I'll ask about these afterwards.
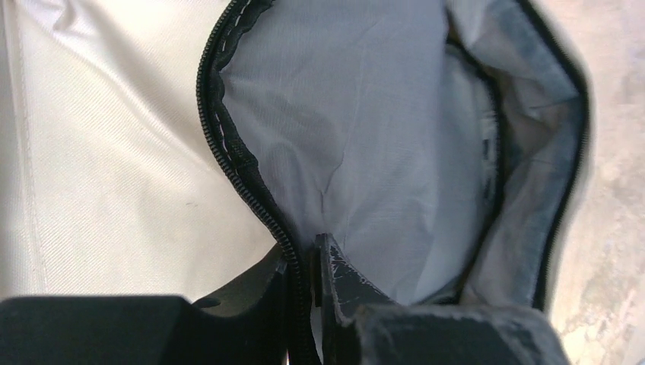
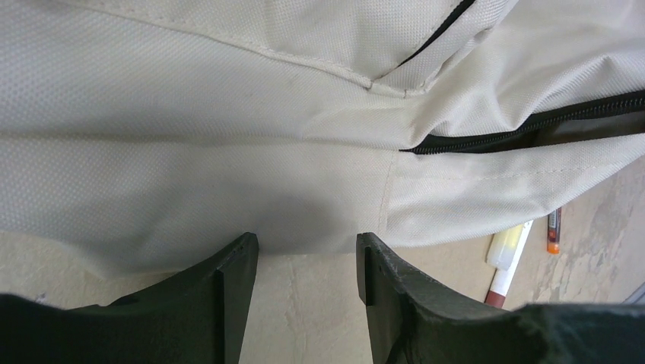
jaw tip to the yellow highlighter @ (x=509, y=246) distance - 20 centimeters
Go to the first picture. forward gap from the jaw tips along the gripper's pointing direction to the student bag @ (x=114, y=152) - 8 centimeters
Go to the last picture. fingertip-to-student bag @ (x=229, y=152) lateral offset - 3 centimeters left
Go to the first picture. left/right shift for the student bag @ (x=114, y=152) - 13 centimeters left
